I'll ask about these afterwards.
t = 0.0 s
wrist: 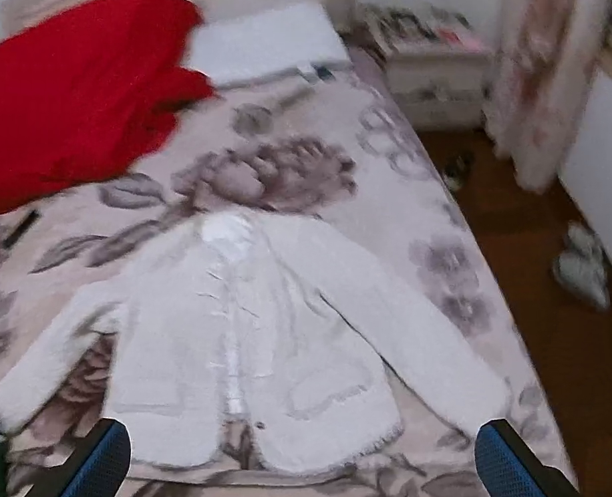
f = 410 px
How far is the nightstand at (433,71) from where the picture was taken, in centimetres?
143.7 cm.

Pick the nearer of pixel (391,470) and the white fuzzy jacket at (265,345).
Pixel (391,470).

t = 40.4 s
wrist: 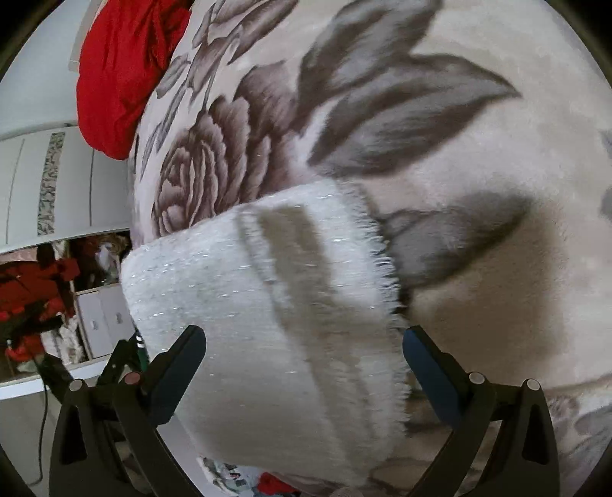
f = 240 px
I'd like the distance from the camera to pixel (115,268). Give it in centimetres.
121.9 cm.

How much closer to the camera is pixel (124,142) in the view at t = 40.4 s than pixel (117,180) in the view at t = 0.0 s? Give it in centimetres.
38.8 cm.

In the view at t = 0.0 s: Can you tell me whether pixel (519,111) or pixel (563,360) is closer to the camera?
Pixel (563,360).

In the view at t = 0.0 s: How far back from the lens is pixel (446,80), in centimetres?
147.0 cm.

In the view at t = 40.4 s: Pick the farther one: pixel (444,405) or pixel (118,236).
Pixel (118,236).

